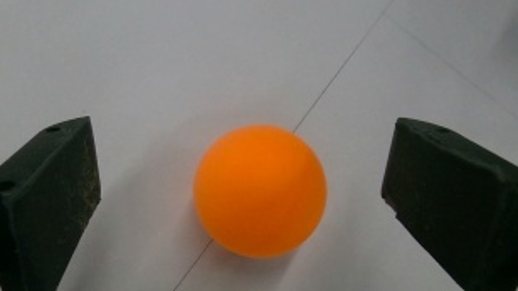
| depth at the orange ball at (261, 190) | 0.09 m |
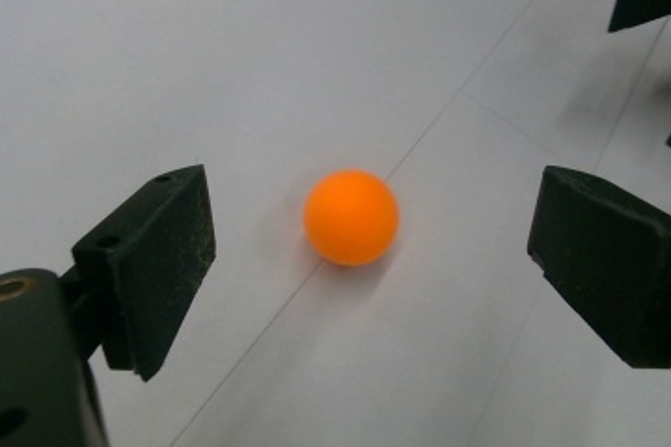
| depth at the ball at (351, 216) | 0.15 m |
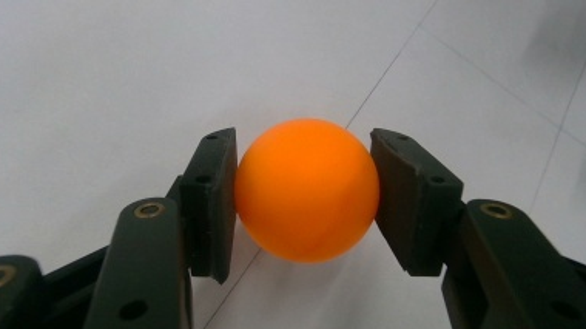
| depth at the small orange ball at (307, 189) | 0.08 m |
